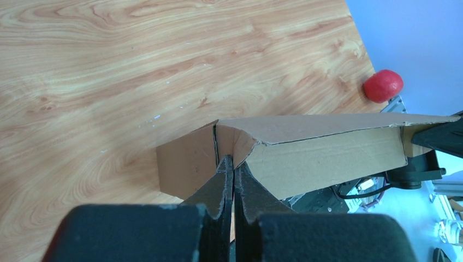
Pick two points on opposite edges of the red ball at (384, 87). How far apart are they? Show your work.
Actual size ~ 6.7 cm
Opposite edges: (375, 73), (391, 97)
Apparent size = sqrt((391 - 375)**2 + (97 - 73)**2) = 29 px
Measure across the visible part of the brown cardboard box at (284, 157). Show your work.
Actual size ~ 32.1 cm
Opposite edges: (158, 161), (422, 153)
Apparent size = sqrt((422 - 158)**2 + (161 - 153)**2) = 264 px
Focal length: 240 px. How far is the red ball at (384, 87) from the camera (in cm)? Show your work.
Depth = focal length * actual size / apparent size = 240 * 6.7 / 29 = 55.4 cm
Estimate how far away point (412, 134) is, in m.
0.275
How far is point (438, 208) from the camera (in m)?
0.688
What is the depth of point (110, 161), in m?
0.287
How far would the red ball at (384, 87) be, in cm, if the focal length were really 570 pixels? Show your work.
Depth = focal length * actual size / apparent size = 570 * 6.7 / 29 = 131.7 cm
